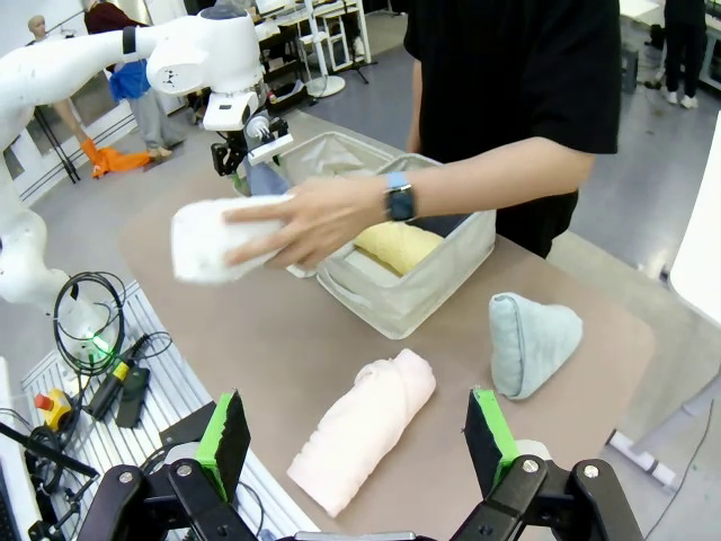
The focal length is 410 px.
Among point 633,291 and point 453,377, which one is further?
point 633,291

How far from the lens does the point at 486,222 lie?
657mm

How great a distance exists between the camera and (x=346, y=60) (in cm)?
354.0

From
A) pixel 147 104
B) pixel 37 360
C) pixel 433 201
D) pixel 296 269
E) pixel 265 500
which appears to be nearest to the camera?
pixel 433 201

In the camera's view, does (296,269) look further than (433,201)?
Yes

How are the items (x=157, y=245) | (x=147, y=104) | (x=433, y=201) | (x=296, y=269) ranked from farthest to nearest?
(x=147, y=104) > (x=157, y=245) > (x=296, y=269) > (x=433, y=201)

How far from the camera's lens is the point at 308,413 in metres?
0.603

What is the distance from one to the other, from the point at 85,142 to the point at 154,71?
337.0 centimetres

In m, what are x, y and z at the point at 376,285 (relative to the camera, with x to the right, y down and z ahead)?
(0.022, 0.009, 0.565)

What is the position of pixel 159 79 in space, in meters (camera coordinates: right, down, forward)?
(-0.300, -0.297, 0.507)

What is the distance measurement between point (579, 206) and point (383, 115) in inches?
63.25

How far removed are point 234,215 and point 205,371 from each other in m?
0.369

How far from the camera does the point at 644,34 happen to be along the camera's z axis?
3.195 meters

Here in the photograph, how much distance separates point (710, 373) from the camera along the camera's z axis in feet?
4.298

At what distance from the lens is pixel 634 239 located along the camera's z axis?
1.848m

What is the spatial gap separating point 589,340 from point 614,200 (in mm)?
1910

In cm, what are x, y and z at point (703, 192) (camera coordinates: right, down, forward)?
(90.1, -23.0, 78.8)

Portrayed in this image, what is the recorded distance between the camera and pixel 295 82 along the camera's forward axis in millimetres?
3156

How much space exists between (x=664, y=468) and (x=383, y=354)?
1.344m

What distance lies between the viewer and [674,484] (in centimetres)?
108.9

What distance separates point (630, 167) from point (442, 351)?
7.974 ft

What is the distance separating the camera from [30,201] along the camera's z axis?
3.171 meters

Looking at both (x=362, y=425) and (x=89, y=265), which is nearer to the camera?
(x=362, y=425)
